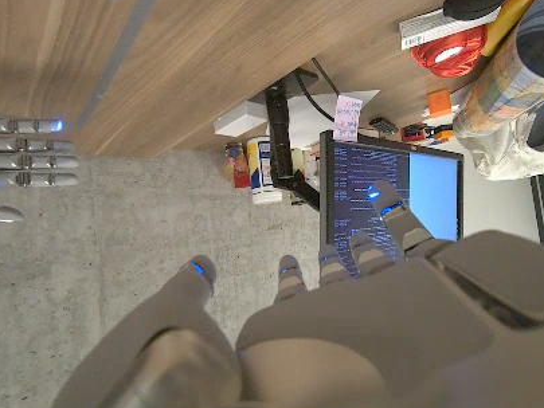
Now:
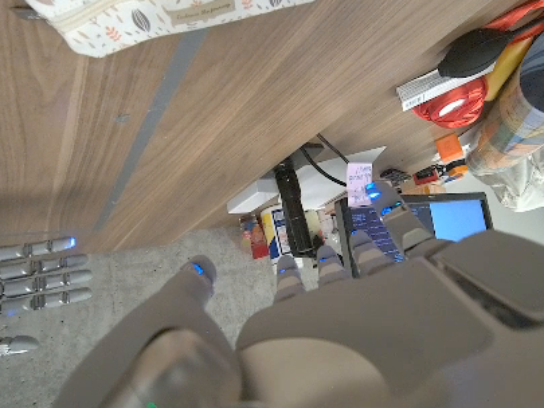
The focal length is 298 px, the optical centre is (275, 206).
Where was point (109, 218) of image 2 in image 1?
[93, 114]
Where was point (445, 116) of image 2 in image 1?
[440, 63]
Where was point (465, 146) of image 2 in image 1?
[455, 107]
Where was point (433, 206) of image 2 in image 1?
[413, 156]
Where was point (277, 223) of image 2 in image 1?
[262, 154]
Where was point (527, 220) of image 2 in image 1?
[495, 189]
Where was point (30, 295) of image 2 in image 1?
[15, 171]
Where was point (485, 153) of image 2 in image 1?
[472, 113]
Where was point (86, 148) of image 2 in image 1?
[74, 22]
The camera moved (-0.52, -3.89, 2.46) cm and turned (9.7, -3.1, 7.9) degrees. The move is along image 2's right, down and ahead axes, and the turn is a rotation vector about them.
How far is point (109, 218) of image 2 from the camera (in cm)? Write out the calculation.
Match in image 1: (93, 114)
Lens distortion: small, but non-square pixels can throw off triangulation
Depth: about 62.5 cm
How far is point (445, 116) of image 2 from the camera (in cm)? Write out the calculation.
Match in image 1: (440, 63)
Lens distortion: small, but non-square pixels can throw off triangulation
Depth: about 55.9 cm
